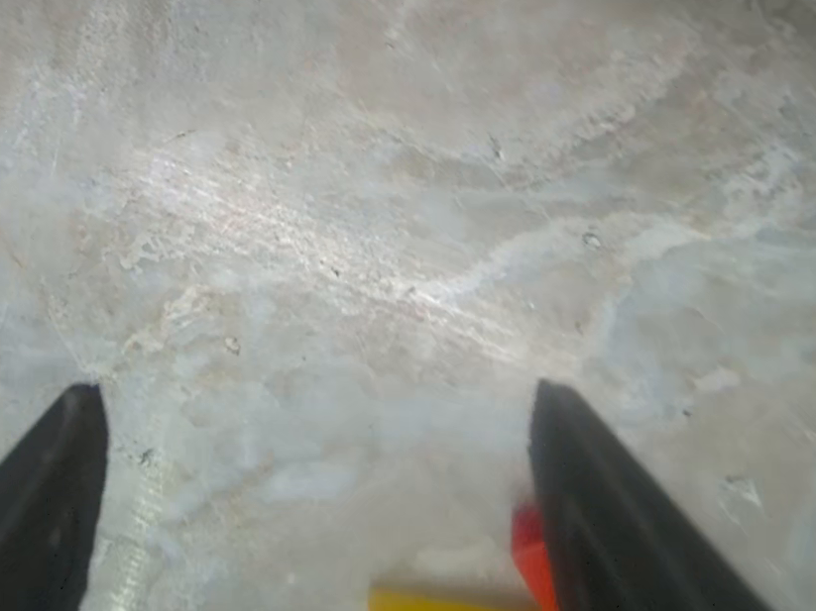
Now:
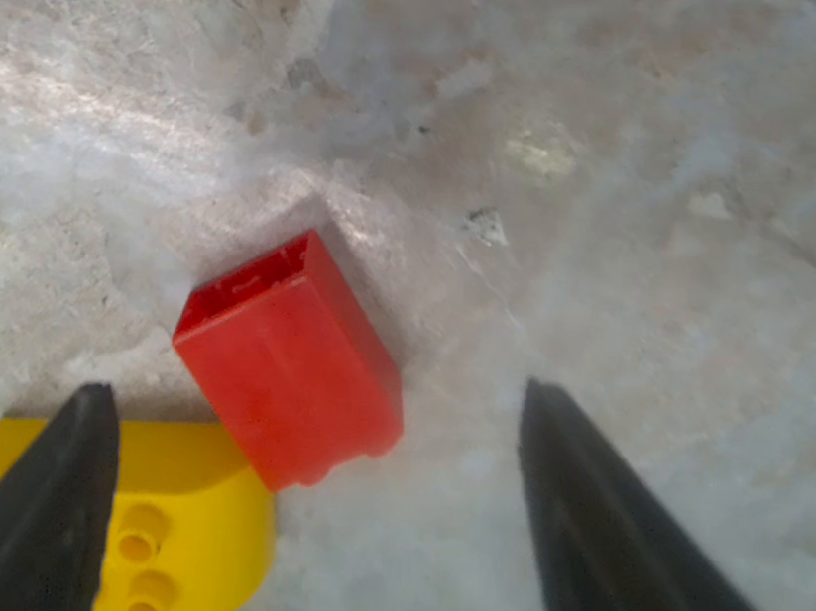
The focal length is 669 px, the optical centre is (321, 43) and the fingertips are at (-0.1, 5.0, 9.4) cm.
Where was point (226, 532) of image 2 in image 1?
out of view
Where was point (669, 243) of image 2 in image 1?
out of view
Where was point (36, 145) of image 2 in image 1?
[404, 400]
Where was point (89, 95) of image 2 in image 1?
[441, 371]
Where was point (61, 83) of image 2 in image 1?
[423, 362]
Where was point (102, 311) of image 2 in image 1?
[445, 518]
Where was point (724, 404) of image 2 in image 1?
out of view
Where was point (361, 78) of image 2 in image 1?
[637, 374]
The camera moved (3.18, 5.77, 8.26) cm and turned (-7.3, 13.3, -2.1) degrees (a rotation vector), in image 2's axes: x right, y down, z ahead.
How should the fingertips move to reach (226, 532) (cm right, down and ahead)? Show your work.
In image 1: out of view, so can't triangulate
Depth ≈ 13.8 cm
Right of the camera ≈ -1.9 cm
Down from the camera ≈ 9.5 cm
From the fingertips = (right, down, depth) - fingertips = (-1.9, 9.5, 13.8) - (-0.1, 5.0, 9.4) = (-1.8, 4.5, 4.4) cm
Between the fingers? no
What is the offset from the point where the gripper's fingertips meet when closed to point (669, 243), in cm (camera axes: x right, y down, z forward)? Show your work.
In image 1: out of view, so can't triangulate
Depth ≈ 13.3 cm
Right of the camera ≈ 7.0 cm
Down from the camera ≈ 3.7 cm
From the fingertips = (right, down, depth) - fingertips = (7.0, 3.7, 13.3) - (-0.1, 5.0, 9.4) = (7.1, -1.3, 3.9) cm
Between the fingers? no
